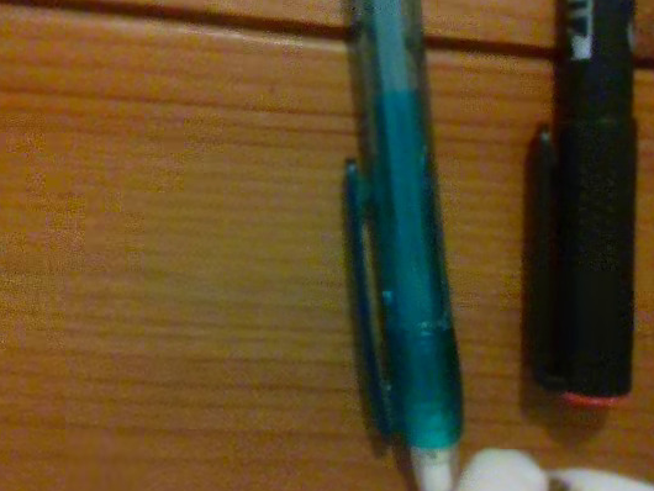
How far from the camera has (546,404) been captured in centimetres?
8.4

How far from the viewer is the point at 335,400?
7.6 centimetres

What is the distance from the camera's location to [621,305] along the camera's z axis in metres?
0.076

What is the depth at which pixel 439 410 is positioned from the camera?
0.238ft

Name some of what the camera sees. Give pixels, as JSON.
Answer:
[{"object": "teal pen", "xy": [407, 239]}]

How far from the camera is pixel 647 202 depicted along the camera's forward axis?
8.4 cm

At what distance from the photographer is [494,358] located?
0.081 m
